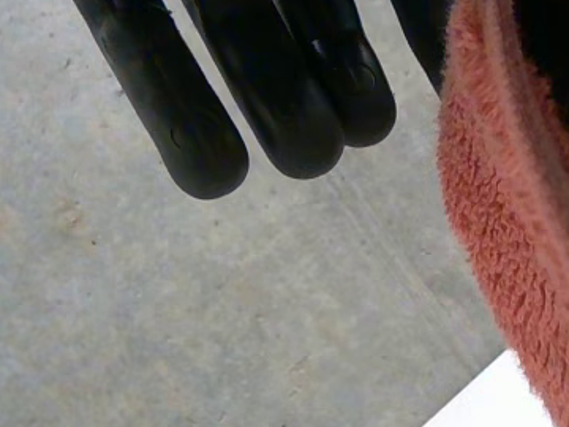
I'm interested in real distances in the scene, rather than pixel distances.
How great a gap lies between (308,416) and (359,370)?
7.2 cm

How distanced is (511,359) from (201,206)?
38.1 cm

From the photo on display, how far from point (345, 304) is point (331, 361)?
63mm

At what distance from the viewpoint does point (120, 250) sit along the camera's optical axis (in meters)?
0.669

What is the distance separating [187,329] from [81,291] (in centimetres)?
11.2

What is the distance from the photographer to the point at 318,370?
685 millimetres

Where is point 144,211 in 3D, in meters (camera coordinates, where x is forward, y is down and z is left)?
(0.674, -0.003, 0.143)

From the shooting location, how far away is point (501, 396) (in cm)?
61.7

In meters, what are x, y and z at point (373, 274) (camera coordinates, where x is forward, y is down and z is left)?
(0.698, 0.069, -0.101)

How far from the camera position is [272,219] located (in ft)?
2.261

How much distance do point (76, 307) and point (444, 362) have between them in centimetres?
39.9

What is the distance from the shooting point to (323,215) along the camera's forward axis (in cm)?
69.5

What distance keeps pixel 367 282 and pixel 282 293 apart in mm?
96

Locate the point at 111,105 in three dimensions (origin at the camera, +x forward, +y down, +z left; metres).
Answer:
(0.677, -0.115, 0.179)

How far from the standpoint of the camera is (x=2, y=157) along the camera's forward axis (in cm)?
66.2

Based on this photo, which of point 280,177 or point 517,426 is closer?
point 517,426

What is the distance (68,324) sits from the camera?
0.660 m

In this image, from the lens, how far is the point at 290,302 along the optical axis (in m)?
0.686

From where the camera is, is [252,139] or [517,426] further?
[252,139]

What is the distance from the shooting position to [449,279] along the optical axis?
708 mm

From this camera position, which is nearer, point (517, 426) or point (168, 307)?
point (517, 426)
